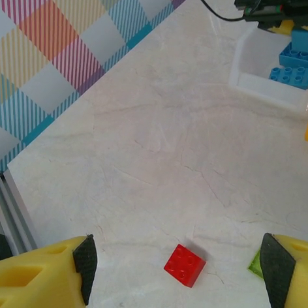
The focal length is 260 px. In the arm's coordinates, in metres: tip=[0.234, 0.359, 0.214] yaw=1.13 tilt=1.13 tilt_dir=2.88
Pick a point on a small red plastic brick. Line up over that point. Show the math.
Small red plastic brick: at (185, 264)
Going straight down, the gripper lands at: (251, 306)
Offset right in the picture ≈ -0.059 m
Offset up in the picture ≈ 0.039 m
Picture right, in the arm's axes = (cos(yaw), sin(yaw)) = (cos(1.13), sin(1.13)) = (0.427, 0.904)
Picture up, in the arm's axes = (-sin(yaw), cos(yaw)) = (-0.904, 0.427)
Move = offset right × picture right + offset up × picture up = -0.059 × (0.427, 0.904) + 0.039 × (-0.904, 0.427) = (-0.060, -0.037) m
Target = tip + move = (0.234, 0.359) + (-0.060, -0.037) = (0.174, 0.322) m
Length of the move = √((-0.060)² + (-0.037)²) = 0.070 m
Already lined up (within 0.02 m)? 0.070 ≥ 0.02, so no
